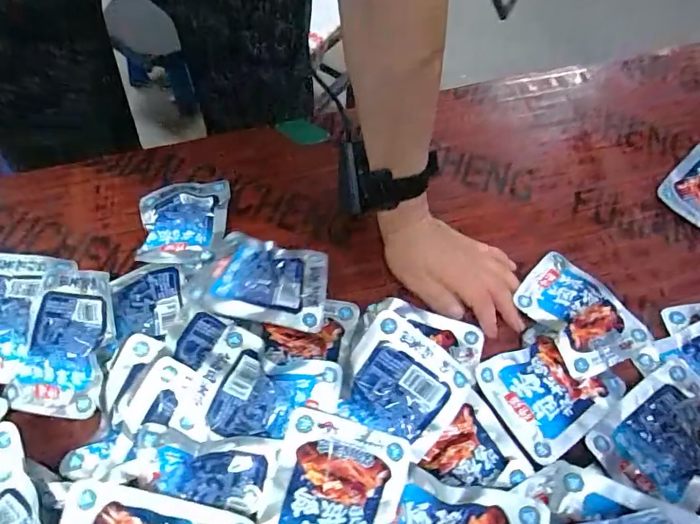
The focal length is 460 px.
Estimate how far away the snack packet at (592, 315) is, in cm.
45.0
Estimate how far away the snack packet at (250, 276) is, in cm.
44.6
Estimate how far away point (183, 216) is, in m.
0.460
